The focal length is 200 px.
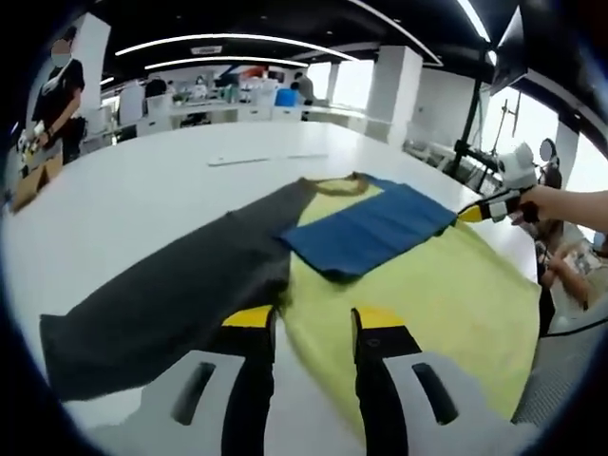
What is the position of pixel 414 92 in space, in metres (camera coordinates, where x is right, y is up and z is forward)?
(2.204, 2.811, 3.242)

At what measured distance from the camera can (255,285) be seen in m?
0.153

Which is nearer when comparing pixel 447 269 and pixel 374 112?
pixel 447 269

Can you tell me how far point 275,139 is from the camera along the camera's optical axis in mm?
606

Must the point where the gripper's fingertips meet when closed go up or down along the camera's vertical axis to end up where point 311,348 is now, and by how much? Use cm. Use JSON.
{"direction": "down", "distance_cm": 3.5}

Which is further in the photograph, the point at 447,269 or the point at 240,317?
the point at 447,269

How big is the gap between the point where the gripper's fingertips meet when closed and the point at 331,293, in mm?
42

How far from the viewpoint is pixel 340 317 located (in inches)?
5.59

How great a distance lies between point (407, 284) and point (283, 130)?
0.753 meters

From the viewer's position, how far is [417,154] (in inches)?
110.41

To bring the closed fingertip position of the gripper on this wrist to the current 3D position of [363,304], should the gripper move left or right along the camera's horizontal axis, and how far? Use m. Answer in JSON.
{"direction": "right", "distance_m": 0.045}

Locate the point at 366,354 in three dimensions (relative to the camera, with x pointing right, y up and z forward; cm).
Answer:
(2.2, -5.3, 6.7)

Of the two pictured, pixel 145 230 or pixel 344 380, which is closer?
pixel 344 380

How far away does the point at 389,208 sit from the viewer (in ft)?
0.964

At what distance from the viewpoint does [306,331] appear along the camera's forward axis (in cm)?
13.0

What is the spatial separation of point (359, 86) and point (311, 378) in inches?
221.29

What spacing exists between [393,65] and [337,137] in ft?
12.823

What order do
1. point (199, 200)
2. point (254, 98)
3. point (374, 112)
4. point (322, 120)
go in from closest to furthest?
point (199, 200)
point (254, 98)
point (322, 120)
point (374, 112)

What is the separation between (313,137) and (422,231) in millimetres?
580

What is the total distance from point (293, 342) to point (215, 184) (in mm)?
276

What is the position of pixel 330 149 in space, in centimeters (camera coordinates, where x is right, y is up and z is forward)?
(5.4, 22.0, 57.2)

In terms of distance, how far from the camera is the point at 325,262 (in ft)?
0.599

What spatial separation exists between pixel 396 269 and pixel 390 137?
13.589 ft

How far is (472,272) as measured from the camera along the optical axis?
0.198m

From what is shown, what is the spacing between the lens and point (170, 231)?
0.643 feet

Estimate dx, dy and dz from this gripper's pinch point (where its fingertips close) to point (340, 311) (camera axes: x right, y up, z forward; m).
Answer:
(0.025, -0.018, 0.023)

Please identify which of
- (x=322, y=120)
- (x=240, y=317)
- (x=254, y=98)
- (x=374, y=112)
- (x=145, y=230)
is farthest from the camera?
(x=374, y=112)
